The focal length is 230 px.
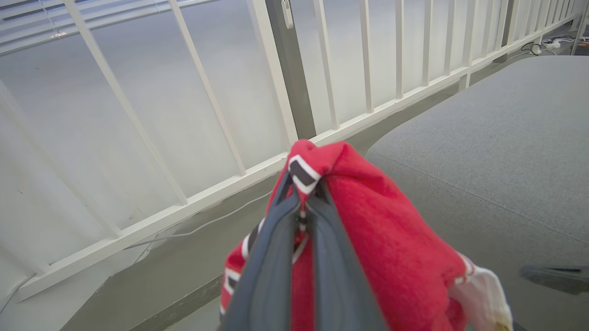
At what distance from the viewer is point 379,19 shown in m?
1.090

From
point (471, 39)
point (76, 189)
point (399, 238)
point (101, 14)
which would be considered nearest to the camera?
point (399, 238)

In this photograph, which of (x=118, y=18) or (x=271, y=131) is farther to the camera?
(x=271, y=131)

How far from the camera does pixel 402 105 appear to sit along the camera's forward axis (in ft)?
3.337

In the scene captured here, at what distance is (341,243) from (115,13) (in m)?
0.679

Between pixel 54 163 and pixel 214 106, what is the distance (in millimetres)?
391

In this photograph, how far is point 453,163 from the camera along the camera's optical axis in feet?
1.517

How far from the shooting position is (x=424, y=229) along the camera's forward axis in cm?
8.7

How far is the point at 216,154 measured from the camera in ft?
3.075

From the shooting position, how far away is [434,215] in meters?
0.466

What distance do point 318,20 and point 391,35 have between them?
2.008 ft

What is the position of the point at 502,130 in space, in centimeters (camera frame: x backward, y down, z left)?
(-48.6, -6.1, -47.2)

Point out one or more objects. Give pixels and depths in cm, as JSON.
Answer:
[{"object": "jersey", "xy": [377, 239], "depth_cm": 8.4}]

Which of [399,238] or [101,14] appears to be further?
[101,14]

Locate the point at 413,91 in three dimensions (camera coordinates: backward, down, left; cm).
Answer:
(-105.9, -31.8, -57.4)

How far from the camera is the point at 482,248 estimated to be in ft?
1.307

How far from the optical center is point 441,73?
121.0 centimetres

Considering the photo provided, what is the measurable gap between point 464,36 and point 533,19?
0.876 meters
